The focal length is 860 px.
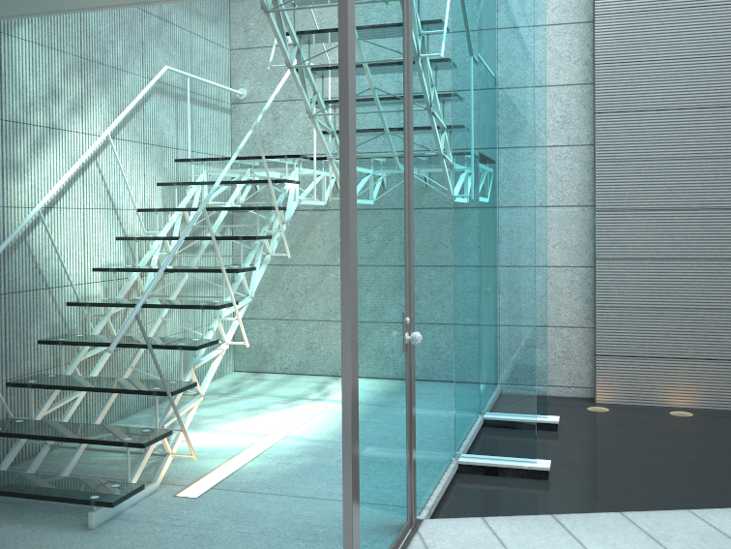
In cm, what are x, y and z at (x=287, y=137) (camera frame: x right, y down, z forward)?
(-57, -101, 625)

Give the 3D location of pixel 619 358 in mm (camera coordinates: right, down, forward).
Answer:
(1616, 534, 5599)

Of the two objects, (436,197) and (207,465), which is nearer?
(436,197)

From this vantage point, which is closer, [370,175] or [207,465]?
[370,175]

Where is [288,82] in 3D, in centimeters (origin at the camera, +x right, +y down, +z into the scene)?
(-56, -141, 622)

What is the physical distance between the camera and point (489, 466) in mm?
4060

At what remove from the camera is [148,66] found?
16.9 ft

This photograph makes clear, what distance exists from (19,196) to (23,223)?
20 centimetres

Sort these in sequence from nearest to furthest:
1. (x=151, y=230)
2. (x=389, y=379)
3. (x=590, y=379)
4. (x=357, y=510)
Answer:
1. (x=357, y=510)
2. (x=389, y=379)
3. (x=151, y=230)
4. (x=590, y=379)

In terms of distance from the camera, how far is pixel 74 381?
150 inches

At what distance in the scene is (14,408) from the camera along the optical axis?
4.00 metres

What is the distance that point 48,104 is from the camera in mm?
4205

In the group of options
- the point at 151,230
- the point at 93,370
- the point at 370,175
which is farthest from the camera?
the point at 151,230

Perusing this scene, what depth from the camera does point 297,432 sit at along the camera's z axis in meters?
4.63

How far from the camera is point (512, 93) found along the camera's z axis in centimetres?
398

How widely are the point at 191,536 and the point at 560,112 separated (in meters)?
3.86

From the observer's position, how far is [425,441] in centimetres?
346

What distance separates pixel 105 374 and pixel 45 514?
150 cm

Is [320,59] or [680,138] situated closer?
[680,138]

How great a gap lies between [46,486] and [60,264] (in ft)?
4.51

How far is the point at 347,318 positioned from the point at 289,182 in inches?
104

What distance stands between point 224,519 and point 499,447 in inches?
56.2

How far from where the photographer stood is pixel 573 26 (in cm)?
570
